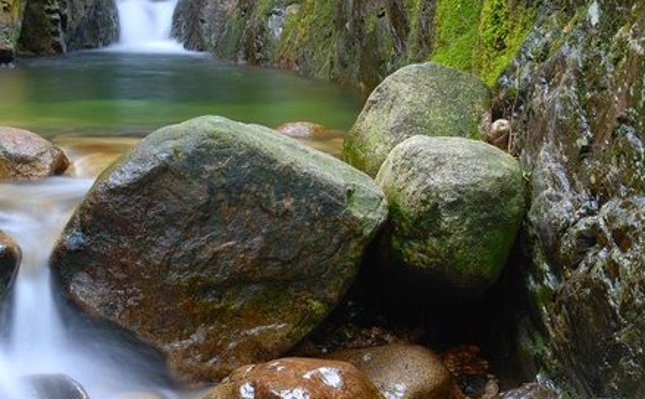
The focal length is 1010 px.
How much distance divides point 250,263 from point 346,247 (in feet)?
1.84

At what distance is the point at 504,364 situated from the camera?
5940mm

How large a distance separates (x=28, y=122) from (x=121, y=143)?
5.66 feet

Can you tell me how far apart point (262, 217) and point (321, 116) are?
6.10m

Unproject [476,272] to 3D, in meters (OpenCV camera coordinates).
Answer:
(0.86, 0.41, 5.71)

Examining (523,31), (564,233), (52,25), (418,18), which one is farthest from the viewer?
(52,25)

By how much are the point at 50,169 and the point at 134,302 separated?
2447 mm

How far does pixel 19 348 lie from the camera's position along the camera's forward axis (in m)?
5.48

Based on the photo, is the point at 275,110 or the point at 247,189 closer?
the point at 247,189

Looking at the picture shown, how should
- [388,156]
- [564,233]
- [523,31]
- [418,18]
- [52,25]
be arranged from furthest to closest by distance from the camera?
1. [52,25]
2. [418,18]
3. [523,31]
4. [388,156]
5. [564,233]

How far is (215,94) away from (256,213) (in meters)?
8.36

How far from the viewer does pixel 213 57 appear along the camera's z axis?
21.2m

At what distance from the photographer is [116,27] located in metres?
24.4

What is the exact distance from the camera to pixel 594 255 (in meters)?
4.88

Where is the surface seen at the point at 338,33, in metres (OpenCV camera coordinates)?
(0.25, -2.62, 16.03)

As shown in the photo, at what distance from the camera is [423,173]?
5749 millimetres

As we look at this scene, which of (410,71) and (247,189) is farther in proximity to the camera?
(410,71)

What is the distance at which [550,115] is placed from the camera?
573 cm

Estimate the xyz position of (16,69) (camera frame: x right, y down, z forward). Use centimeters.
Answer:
(-504, -215, 1653)

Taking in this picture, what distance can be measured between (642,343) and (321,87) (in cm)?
1085

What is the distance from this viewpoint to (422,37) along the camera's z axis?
434 inches

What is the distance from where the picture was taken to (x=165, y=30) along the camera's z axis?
24.8 meters

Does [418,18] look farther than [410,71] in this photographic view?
Yes
